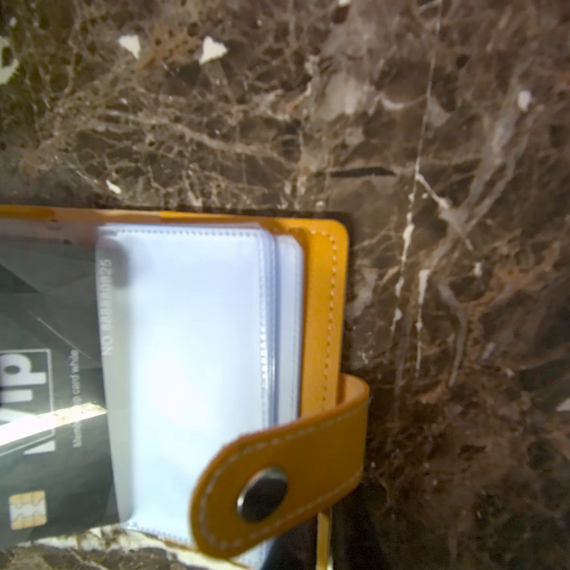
* **sideways move to the glossy black VIP credit card near (8, 316):** Left by 0.09 m.
* **the glossy black VIP credit card near (8, 316) above/below tool axis (wrist cam):** Up by 0.04 m.
